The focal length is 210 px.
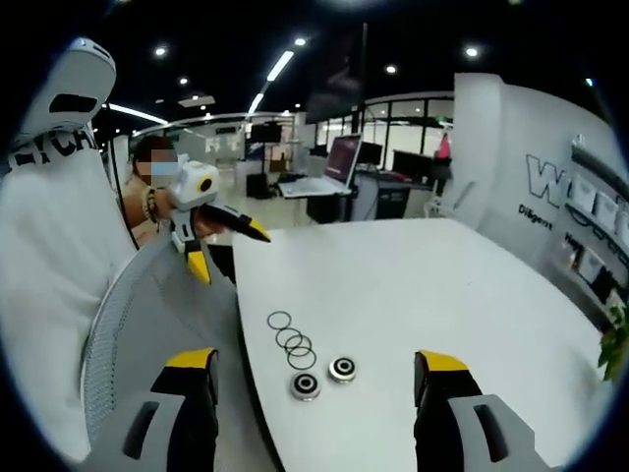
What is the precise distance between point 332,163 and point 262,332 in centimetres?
84.6

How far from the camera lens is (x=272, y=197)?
12.720 ft

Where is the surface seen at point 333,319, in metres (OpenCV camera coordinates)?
(0.030, 0.126, 0.366)

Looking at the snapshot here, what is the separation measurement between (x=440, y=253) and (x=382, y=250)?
23.0cm

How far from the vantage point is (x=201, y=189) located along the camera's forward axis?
240 millimetres

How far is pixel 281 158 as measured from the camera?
168.57 inches

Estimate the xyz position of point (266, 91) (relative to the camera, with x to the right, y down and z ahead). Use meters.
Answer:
(-1.157, -3.651, 3.650)

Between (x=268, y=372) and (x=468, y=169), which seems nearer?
(x=268, y=372)

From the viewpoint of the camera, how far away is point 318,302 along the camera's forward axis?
15.94 inches

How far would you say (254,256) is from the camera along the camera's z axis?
0.542m

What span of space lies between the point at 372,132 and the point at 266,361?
481.7 centimetres

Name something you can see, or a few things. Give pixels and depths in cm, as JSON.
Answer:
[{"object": "wheels", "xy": [342, 369], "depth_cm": 25.5}]

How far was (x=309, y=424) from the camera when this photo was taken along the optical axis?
0.193 meters

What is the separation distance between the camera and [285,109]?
4849mm

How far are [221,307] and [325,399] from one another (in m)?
0.244

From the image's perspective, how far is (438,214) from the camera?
201.3 cm

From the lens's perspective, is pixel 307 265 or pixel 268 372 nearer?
pixel 268 372

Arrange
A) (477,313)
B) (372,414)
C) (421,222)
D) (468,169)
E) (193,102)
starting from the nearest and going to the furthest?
(372,414)
(477,313)
(421,222)
(468,169)
(193,102)
